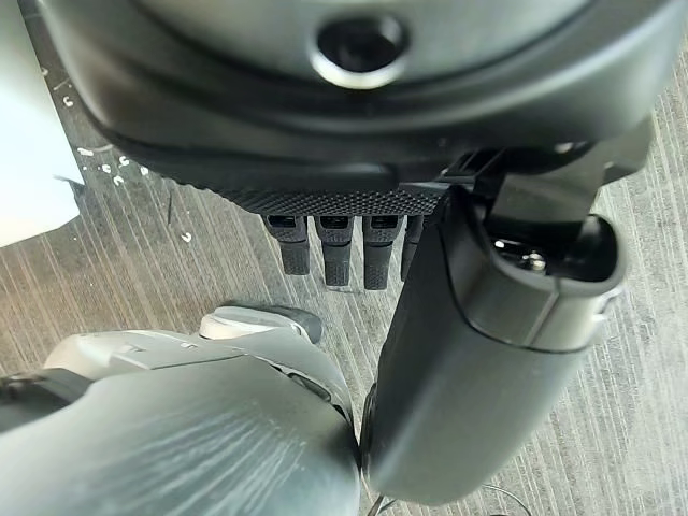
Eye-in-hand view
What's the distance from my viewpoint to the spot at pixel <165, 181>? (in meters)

It's roughly 0.547 meters from the lens.

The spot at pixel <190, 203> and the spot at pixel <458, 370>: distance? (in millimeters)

Around 590 millimeters.

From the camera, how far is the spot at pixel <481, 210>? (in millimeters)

I'd say 66 millimeters.

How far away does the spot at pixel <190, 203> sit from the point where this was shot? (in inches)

Around 21.8 inches.

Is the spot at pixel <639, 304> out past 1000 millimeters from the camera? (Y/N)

N

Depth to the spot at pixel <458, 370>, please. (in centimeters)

Roughly 7.1 centimeters from the viewpoint.

